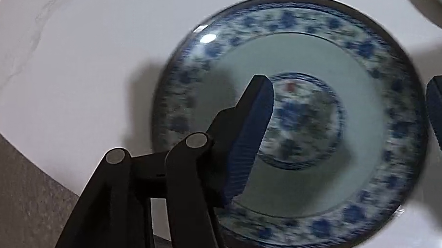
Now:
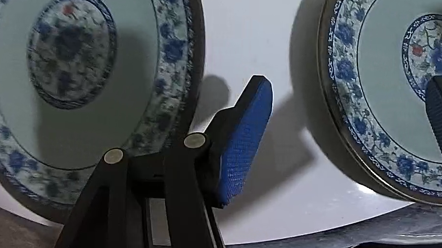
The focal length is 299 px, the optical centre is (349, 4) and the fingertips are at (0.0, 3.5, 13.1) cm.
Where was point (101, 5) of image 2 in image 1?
[326, 87]
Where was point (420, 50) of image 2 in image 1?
out of view
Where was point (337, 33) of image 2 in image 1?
out of view
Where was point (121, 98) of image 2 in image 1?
[349, 163]
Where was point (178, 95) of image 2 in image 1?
[407, 163]
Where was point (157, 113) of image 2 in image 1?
[385, 175]
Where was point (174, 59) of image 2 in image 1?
[401, 135]
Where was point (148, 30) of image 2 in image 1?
[375, 112]
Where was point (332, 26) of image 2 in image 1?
out of view
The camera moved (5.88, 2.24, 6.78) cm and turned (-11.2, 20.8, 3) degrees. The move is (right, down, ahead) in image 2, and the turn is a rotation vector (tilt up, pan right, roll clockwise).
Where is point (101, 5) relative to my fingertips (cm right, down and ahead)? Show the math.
In image 1: (326, 87)
Lens distortion: too large to triangulate
Depth by eye: about 13.3 cm
Right of the camera: about -14.8 cm
Down from the camera: about 0.1 cm
From the fingertips = (right, down, depth) - fingertips = (-14.8, 0.1, 13.3) - (0.0, 3.5, 13.1) = (-14.8, -3.4, 0.2) cm
Is that point where the fingertips would close? no
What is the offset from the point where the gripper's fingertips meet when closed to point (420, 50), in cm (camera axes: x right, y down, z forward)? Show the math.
In image 1: out of view, so can't triangulate
Depth by eye: about 20.2 cm
Right of the camera = (x - centre x) * depth / focal length = (420 - 349) * 20.2 / 299 = 4.8 cm
Down from the camera = (y - centre y) * depth / focal length = (50 - 4) * 20.2 / 299 = 3.1 cm
From the fingertips = (right, down, depth) - fingertips = (4.8, 3.1, 20.2) - (0.0, 3.5, 13.1) = (4.8, -0.4, 7.1) cm
Is that point where the fingertips would close? no
